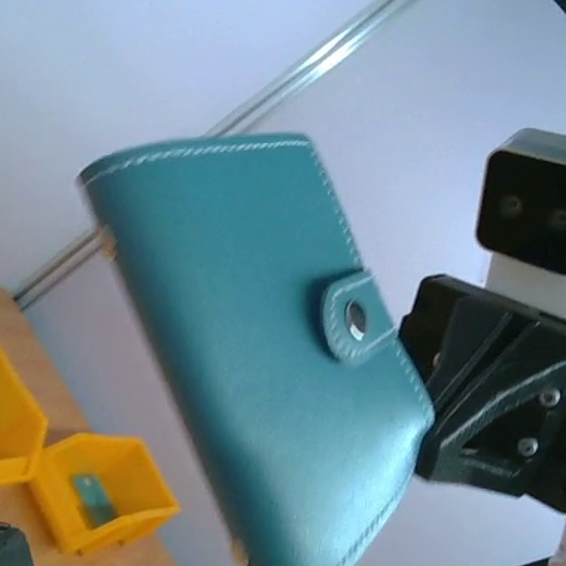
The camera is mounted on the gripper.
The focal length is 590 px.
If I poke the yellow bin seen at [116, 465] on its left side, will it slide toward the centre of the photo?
yes

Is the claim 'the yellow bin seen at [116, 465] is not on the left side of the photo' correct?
no

